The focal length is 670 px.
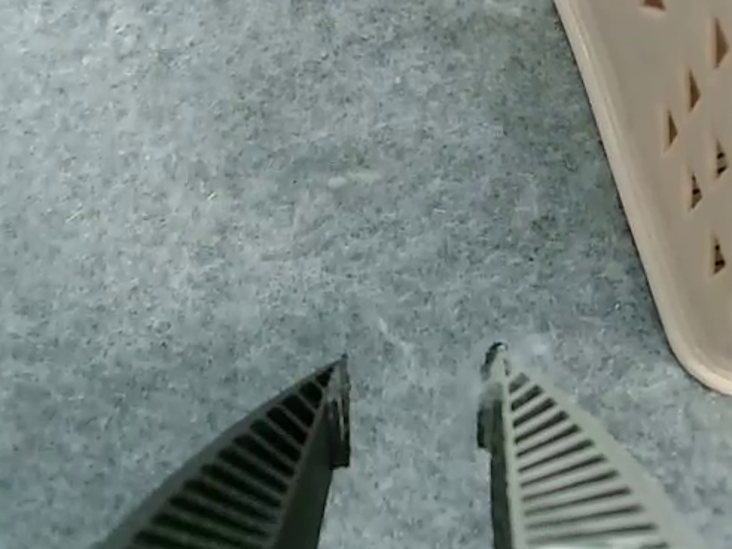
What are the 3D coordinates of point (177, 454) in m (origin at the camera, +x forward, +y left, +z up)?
(0.175, 0.048, -0.046)

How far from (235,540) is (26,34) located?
0.195m

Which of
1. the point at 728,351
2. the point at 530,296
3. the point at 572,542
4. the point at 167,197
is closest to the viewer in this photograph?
the point at 572,542

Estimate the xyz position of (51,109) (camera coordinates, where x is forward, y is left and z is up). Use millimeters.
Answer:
(210, 96, 51)

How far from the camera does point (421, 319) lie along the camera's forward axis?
0.177 m

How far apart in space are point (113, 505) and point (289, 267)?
0.247 feet

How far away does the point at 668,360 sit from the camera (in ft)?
0.545

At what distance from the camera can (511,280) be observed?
177 mm

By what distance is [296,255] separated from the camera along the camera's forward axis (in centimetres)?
18.6

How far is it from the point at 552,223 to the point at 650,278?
29mm

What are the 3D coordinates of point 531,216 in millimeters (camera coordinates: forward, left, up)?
(181, -45, 16)

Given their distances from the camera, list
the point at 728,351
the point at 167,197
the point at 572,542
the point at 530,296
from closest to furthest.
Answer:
the point at 572,542, the point at 728,351, the point at 530,296, the point at 167,197

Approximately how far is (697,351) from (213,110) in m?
0.148

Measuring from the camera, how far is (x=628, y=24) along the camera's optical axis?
0.508ft

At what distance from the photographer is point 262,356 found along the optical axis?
0.587 ft

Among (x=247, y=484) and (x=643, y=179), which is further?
(x=643, y=179)

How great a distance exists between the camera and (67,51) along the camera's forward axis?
21.5cm

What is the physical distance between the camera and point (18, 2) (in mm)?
223

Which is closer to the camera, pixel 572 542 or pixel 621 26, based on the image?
pixel 572 542

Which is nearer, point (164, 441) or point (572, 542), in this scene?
point (572, 542)

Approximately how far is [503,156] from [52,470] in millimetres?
146

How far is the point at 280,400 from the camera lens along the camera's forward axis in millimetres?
119

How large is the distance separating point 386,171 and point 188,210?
0.189 ft
